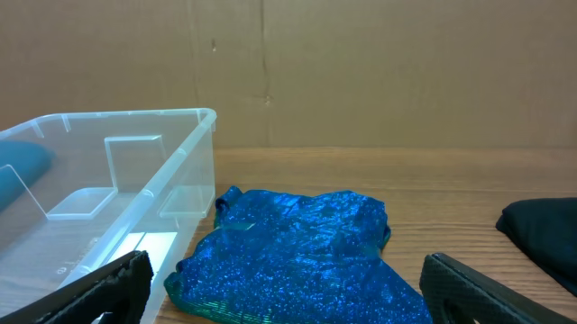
Q1. Estimate how far from the lens point 370,15 is. Report lengths in inches.
A1. 20.7

Q2. distance camera point 121,161
Report lengths in inches.
A2. 18.8

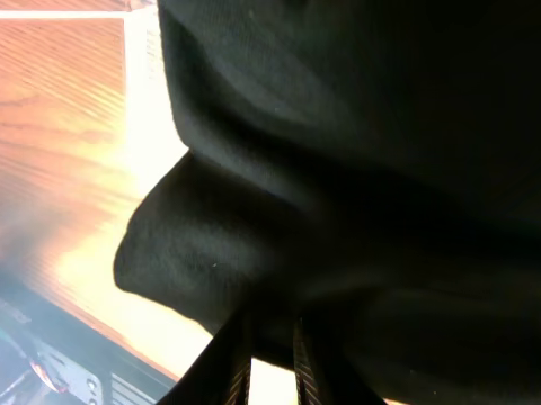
Q3. Estimate how far from the lens point 291,226 is. Report lengths in inches.
A3. 4.6

Q4. distance camera point 263,128
Report lengths in inches.
A4. 4.5

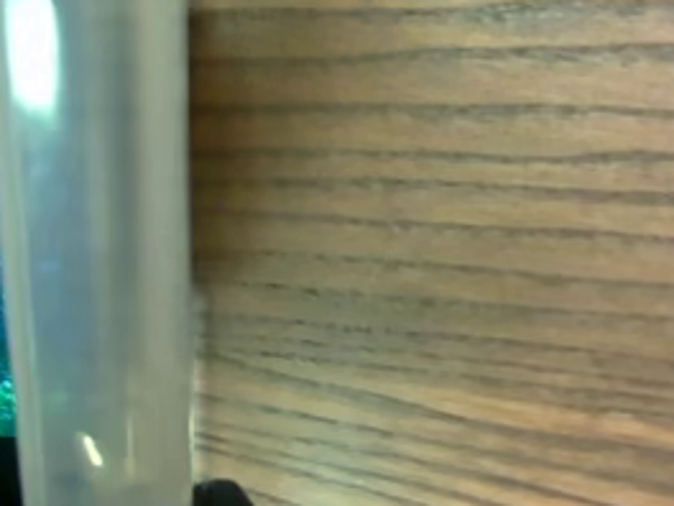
Q5. Estimate how far from the lens point 629,29 is. Report lengths in inches.
A5. 6.8

Q6. distance camera point 603,77
Report lengths in inches.
A6. 7.0

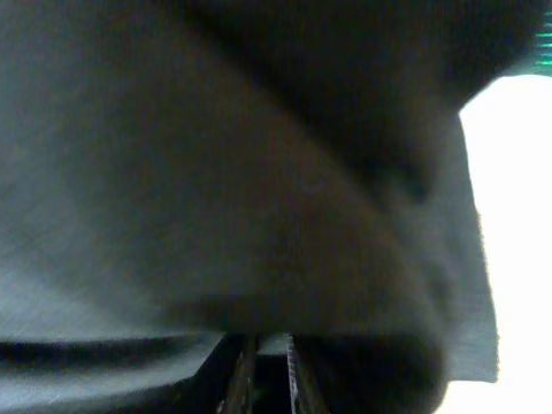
Q7. Estimate how far from the lens point 267,314 is. Report lengths in inches.
A7. 3.6

Q8. distance camera point 174,243
Report lengths in inches.
A8. 3.5

